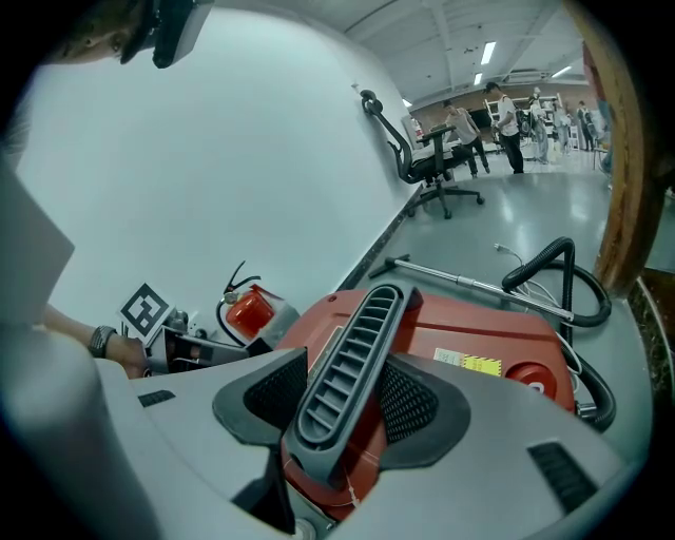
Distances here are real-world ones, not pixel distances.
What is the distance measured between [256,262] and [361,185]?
79.7cm

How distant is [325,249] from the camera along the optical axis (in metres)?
0.754

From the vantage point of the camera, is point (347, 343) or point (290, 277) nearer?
point (347, 343)

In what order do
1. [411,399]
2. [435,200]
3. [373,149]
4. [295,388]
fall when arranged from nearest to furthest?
1. [411,399]
2. [295,388]
3. [373,149]
4. [435,200]

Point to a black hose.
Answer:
(569, 276)

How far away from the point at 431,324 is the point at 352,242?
0.806 m

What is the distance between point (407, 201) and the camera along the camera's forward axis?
4.918ft

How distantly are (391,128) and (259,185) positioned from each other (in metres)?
1.058

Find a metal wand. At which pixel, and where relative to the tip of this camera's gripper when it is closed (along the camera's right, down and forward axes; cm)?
[461, 280], offset (47.0, -2.1, 41.4)

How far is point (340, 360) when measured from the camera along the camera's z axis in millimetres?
95

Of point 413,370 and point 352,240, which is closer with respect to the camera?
point 413,370

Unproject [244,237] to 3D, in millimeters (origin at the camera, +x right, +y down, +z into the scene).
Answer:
(-329, -117, 496)

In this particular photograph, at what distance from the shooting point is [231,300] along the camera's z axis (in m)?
0.382

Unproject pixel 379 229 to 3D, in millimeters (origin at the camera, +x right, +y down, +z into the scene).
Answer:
(281, -301, 1096)

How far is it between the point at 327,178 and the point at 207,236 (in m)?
0.612

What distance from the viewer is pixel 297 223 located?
644mm

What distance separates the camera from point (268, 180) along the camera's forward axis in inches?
21.30

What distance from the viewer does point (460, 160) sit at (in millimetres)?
836

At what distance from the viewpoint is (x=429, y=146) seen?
3.010ft

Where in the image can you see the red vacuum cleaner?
[475,338]
